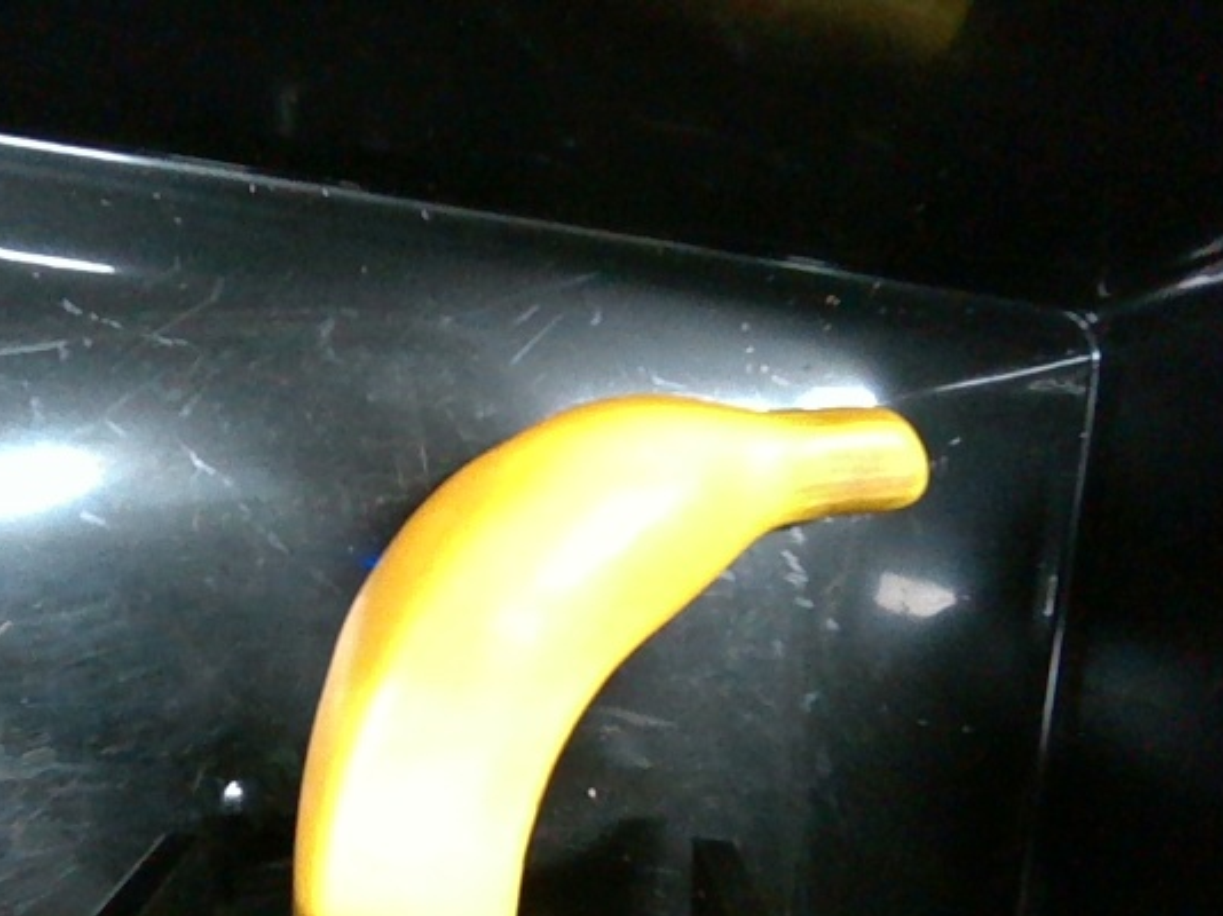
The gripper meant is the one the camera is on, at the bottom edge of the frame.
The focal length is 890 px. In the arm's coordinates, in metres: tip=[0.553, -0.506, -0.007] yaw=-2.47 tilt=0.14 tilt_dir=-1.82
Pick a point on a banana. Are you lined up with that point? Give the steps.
Banana: pixel (548, 559)
Going straight down, the gripper lands at: (450, 895)
Gap right in the picture ≈ 0.013 m
Gap up in the picture ≈ 0.061 m
Picture right, in the arm's axes = (cos(yaw), sin(yaw)) = (cos(-2.47), sin(-2.47)) = (-0.783, -0.622)
Picture up, in the arm's axes = (-sin(yaw), cos(yaw)) = (0.622, -0.783)
Move = gap right × picture right + gap up × picture up = 0.013 × (-0.783, -0.622) + 0.061 × (0.622, -0.783) = (0.028, -0.056) m
Target = tip + move = (0.553, -0.506) + (0.028, -0.056) = (0.581, -0.562) m
Length of the move = √(0.028² + (-0.056)²) = 0.063 m
Lined up (within 0.02 m)? 0.063 ≥ 0.02, so no
